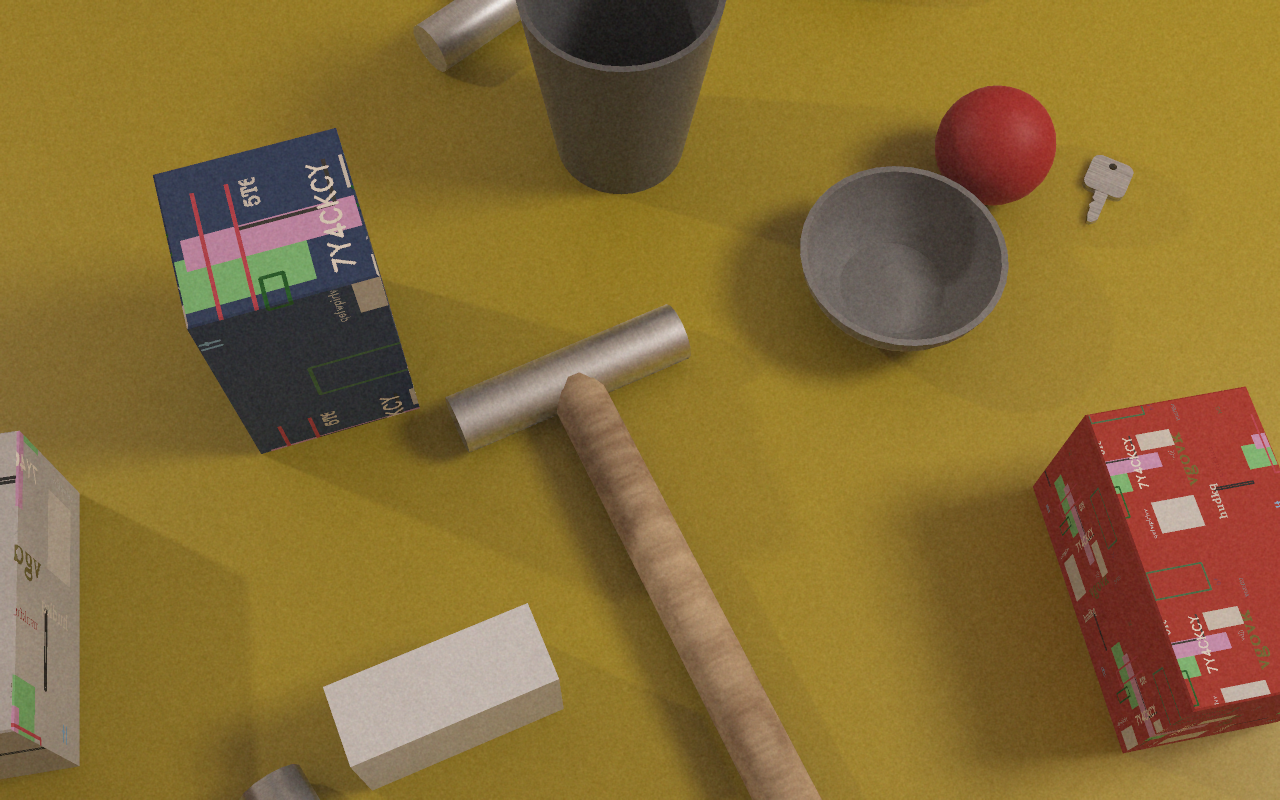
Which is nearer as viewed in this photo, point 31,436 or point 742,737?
point 742,737

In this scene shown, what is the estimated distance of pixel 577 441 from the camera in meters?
0.615

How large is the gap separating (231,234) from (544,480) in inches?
6.93

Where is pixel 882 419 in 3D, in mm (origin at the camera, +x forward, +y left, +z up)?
(642, -111, -9)

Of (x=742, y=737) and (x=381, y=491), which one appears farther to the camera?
(x=381, y=491)

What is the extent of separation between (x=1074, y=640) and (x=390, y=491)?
305 mm

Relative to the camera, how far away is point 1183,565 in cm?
53.1

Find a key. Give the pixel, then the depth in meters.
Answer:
(1105, 183), 0.695 meters

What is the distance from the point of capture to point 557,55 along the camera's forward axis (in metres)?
0.588

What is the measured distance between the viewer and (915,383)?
0.650 meters

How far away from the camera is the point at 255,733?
57.8 cm

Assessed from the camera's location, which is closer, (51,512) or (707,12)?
(51,512)

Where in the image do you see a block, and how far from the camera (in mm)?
[445,697], 534 mm

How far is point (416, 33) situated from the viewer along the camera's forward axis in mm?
713

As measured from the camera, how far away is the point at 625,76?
58.8cm

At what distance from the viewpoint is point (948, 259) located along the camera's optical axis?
66.9 cm

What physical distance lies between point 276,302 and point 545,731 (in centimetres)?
20.7

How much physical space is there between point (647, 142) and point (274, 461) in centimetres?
22.4

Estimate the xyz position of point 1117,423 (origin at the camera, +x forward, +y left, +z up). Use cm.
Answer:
(55.6, -19.0, -0.9)
